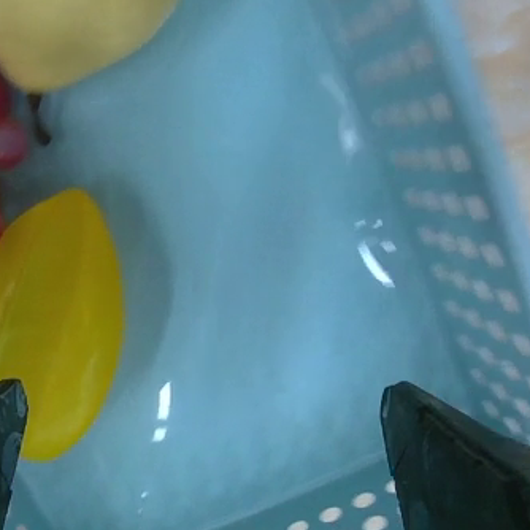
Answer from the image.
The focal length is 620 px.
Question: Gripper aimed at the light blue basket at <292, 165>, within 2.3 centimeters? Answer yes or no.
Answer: no

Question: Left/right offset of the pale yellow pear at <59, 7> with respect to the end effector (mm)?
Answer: left: 40 millimeters

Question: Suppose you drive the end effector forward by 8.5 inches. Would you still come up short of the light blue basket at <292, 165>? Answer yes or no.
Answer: no

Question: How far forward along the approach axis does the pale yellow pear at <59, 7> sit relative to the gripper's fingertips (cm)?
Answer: approx. 9.2 centimeters

